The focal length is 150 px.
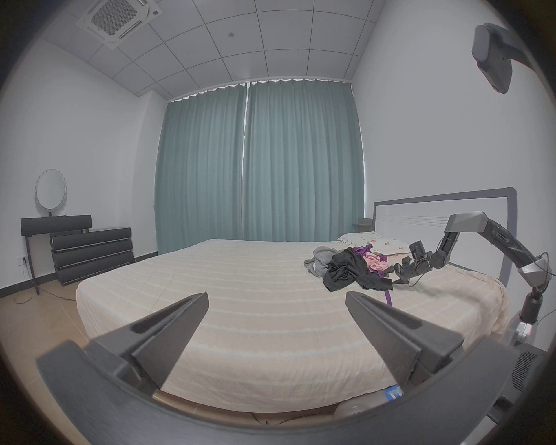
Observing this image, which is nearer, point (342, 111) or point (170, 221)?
point (342, 111)

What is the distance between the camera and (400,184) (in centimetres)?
113.7

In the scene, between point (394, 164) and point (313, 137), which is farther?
point (313, 137)

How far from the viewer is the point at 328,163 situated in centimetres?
189.1

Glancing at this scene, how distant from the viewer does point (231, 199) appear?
2006mm

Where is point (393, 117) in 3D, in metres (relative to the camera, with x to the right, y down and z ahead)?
(1.145, -1.043, 1.059)

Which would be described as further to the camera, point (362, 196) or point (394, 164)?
point (362, 196)

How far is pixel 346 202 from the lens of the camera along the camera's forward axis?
6.315 feet

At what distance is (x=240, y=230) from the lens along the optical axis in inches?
79.64

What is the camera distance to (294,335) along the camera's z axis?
332 millimetres

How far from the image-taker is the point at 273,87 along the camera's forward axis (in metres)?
1.862

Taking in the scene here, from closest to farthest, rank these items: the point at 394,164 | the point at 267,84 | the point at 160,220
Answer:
the point at 394,164
the point at 267,84
the point at 160,220

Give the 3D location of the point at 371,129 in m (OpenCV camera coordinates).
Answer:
(1.185, -1.179, 1.515)

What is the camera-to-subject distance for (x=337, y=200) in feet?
6.321

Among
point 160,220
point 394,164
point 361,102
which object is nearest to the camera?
point 394,164

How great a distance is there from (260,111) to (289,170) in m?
1.043

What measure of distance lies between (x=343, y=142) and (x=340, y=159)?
0.257 metres

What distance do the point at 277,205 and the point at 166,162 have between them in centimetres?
202.7

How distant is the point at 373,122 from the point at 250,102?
5.794 feet

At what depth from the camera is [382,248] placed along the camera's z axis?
38.80 inches

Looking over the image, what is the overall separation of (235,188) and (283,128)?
3.551 ft

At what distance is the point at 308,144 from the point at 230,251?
168.5cm

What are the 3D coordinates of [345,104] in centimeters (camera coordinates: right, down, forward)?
(103.8, -178.8, 179.4)
